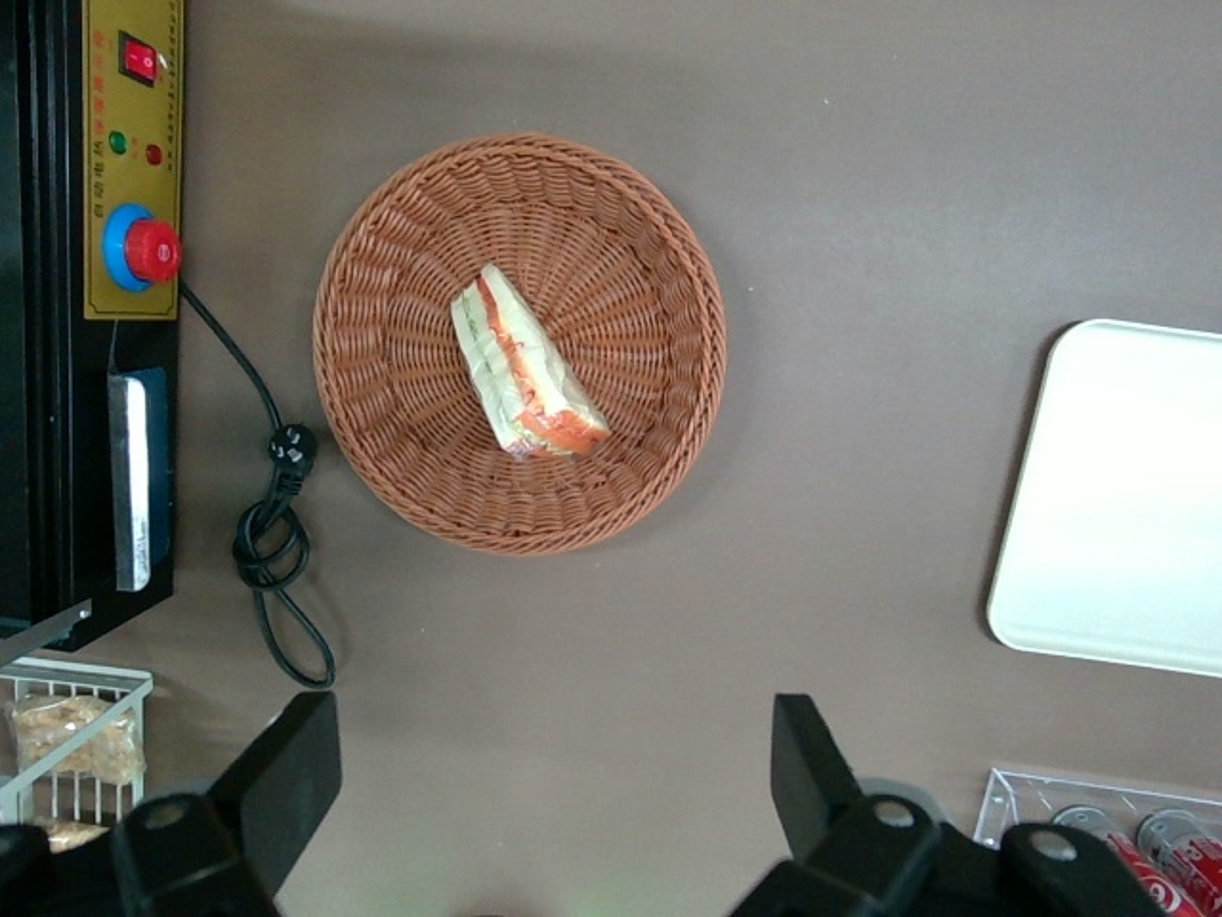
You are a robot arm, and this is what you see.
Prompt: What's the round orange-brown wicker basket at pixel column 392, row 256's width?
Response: 0.290 m

